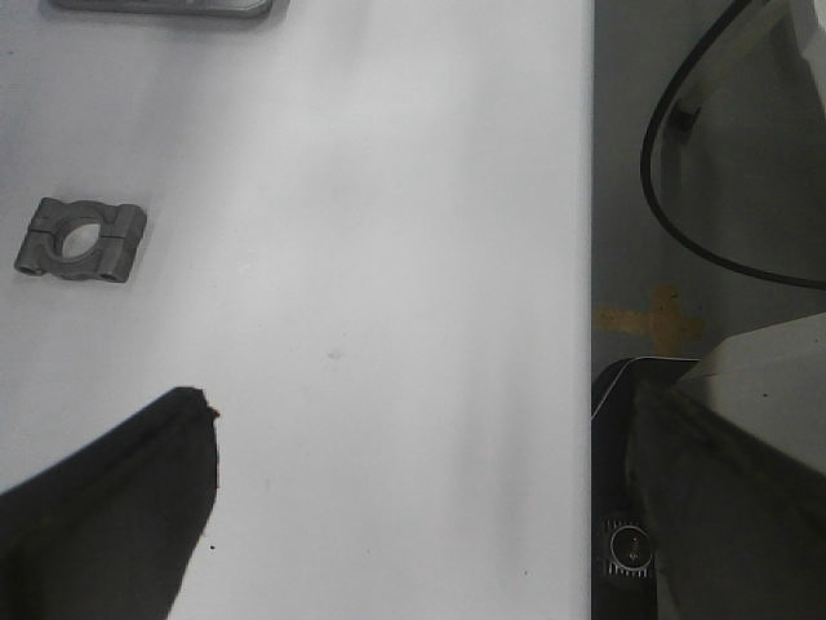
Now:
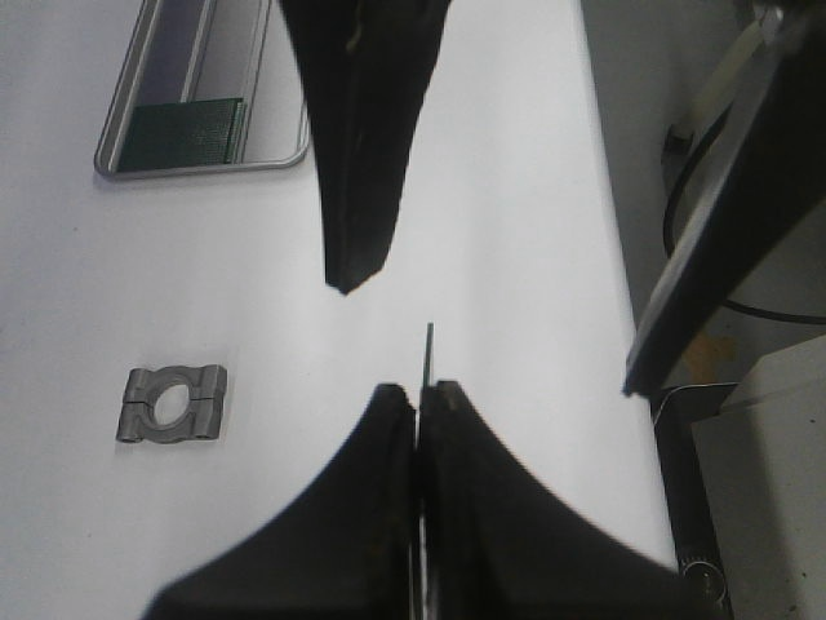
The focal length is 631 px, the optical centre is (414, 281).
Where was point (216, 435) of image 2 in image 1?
[124, 278]
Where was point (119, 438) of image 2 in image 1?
[17, 266]
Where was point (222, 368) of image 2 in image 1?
[140, 211]
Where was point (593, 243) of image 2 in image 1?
[561, 137]
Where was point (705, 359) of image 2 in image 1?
[672, 337]
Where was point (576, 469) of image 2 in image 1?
[500, 359]
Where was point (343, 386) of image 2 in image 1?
[269, 247]
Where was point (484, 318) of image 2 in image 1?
[432, 198]
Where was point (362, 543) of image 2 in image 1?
on the gripper
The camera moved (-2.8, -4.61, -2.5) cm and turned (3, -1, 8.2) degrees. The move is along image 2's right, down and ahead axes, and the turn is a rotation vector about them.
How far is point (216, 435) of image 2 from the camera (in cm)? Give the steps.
Same point in image 1: (124, 278)
Lens distortion: small
Corrected for the turn = (124, 278) rotated by (-3, 1, -8.2) degrees = (141, 351)
Disparity in y = 351 − 435 = -84 px
Pixels from centre = 351 − 281 = 70 px
Depth = (focal length × move down − pixels from centre × move ahead) ÷ disparity = (631 × (-4.61) − 70 × (-2.5)) ÷ (-84) = (-2908.91 − (-175)) ÷ (-84) = -2733.91 ÷ (-84) = 32.5 cm
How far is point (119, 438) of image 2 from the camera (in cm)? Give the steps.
Same point in image 1: (17, 266)
Lens distortion: small
Corrected for the turn = (17, 266) rotated by (-3, 1, -8.2) degrees = (35, 354)
Disparity in x = 35 − 119 = -84 px
Pixels from centre = 35 − 414 = -379 px
Depth = (focal length × move right − pixels from centre × move ahead) ÷ disparity = (631 × (-2.8) − (-379) × (-2.5)) ÷ (-84) = (-1766.8 − 947.5) ÷ (-84) = -2714.3 ÷ (-84) = 32.3 cm
